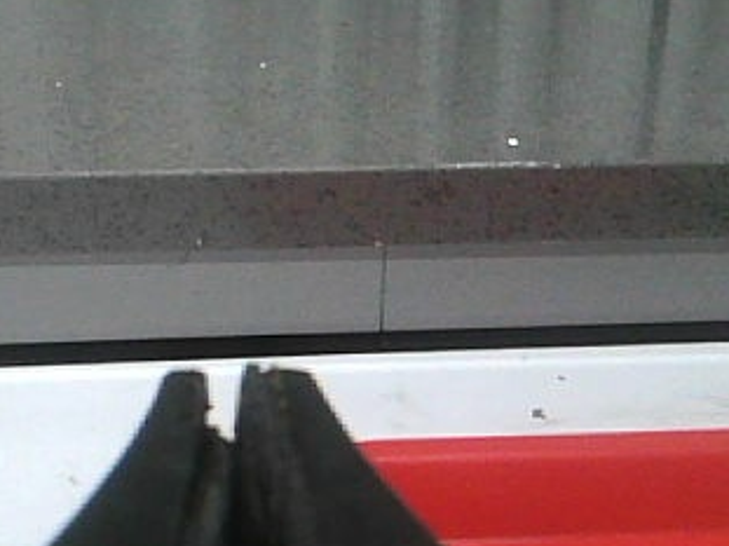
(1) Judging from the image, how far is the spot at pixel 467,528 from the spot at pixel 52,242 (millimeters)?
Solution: 222 millimetres
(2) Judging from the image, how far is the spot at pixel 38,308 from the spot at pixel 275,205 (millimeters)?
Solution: 123 millimetres
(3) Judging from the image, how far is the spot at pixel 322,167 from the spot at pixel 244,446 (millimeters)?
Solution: 408 millimetres
